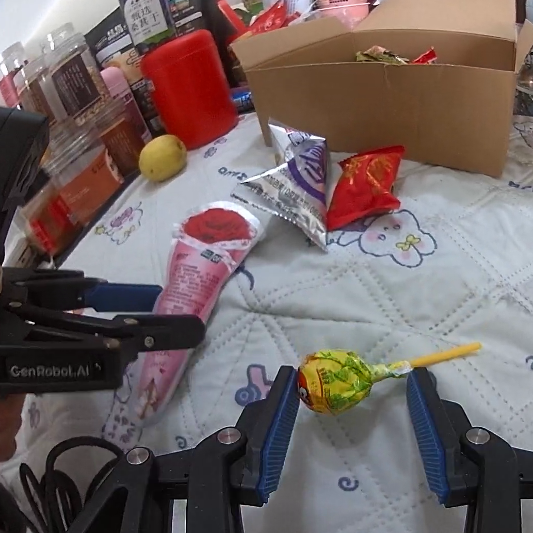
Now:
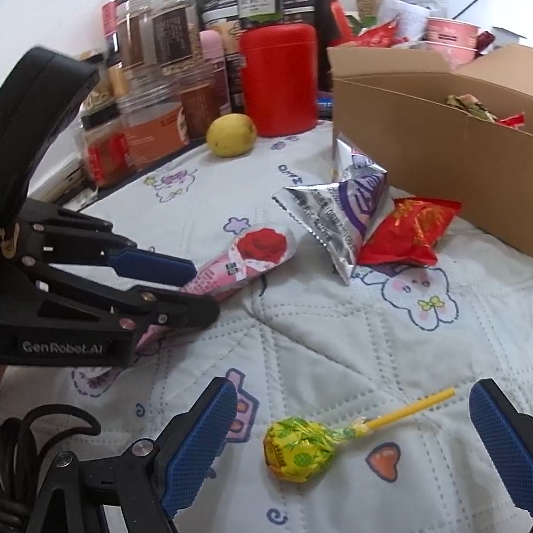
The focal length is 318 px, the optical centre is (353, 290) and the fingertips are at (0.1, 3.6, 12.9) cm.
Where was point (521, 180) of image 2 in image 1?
[451, 109]
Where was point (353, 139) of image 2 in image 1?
[282, 120]
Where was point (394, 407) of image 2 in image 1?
[413, 340]
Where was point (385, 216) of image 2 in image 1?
[338, 179]
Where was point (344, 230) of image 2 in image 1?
[306, 203]
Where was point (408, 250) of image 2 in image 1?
[371, 202]
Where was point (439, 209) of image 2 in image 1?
[385, 157]
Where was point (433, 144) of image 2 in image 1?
[359, 101]
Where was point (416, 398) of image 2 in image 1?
[428, 328]
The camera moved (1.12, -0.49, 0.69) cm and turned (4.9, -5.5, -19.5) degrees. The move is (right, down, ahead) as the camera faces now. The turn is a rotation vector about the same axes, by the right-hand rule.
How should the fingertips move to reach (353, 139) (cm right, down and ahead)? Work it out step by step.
Same point in image 1: (282, 120)
Lens distortion: too large to triangulate
Estimated depth ≈ 27.0 cm
Right of the camera ≈ -0.1 cm
Down from the camera ≈ -14.0 cm
Offset = (right, down, depth) - fingertips = (-0.1, -14.0, 27.0) - (0.1, 3.6, 12.9) = (-0.2, -17.6, 14.1) cm
Would closing now pinch that exact spot? no
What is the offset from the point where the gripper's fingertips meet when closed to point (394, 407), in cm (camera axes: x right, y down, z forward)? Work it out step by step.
Same point in image 1: (413, 340)
Lens distortion: small
Without the rotation = (413, 340) rotated by (-4.9, 5.5, 19.5) degrees = (420, 392)
Parallax in x = 420 - 394 = 26 px
Pixels from centre = 420 - 353 = 67 px
Depth = (focal length × move right - pixels from centre × move ahead) / parallax = (318 × 1.12 - 67 × 0.69) / 26 = (356.16 - 46.23) / 26 = 309.93 / 26 = 11.9 cm
Right of the camera ≈ 1.6 cm
Down from the camera ≈ 4.6 cm
Offset = (right, down, depth) - fingertips = (1.6, 4.6, 11.9) - (0.1, 3.6, 12.9) = (1.5, 1.0, -1.0) cm
Would closing now pinch that exact spot? yes
